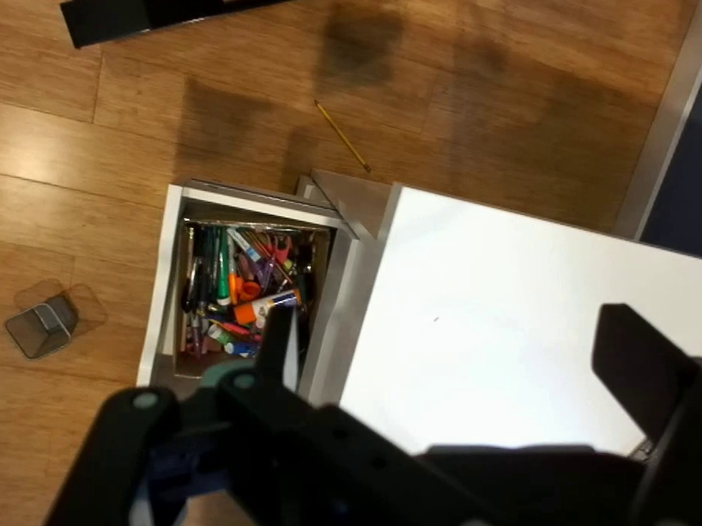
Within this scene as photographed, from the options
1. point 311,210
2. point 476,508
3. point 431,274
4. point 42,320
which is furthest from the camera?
point 42,320

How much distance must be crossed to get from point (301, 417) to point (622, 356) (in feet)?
0.30

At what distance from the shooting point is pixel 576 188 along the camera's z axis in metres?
1.39

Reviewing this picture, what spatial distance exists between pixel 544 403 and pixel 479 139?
88.8 cm

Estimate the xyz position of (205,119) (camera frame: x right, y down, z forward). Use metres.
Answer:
(-0.311, -0.306, 1.180)

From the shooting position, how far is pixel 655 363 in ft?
0.43

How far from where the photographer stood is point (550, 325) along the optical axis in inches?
20.12

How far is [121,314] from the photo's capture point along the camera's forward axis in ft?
4.17

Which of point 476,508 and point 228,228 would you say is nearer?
point 476,508

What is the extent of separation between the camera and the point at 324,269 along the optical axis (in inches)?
31.58

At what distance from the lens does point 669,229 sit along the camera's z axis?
1317 mm

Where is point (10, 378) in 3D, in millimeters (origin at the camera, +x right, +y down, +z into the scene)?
(-791, 270, 1275)

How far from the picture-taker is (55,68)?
1109mm

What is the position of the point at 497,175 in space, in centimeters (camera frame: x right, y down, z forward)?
(34.9, -20.9, 133.7)

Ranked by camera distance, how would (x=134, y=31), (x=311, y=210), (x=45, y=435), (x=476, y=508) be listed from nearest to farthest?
(x=476, y=508), (x=311, y=210), (x=134, y=31), (x=45, y=435)

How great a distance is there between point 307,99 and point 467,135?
1.252 ft

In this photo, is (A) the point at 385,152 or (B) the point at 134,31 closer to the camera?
(B) the point at 134,31

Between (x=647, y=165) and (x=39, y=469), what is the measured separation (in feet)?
5.47

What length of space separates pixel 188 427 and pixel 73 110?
3.971 ft

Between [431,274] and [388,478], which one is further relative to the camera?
[431,274]

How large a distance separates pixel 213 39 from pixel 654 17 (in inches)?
39.81

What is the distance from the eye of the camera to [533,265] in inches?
19.46

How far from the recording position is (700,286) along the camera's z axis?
21.30 inches
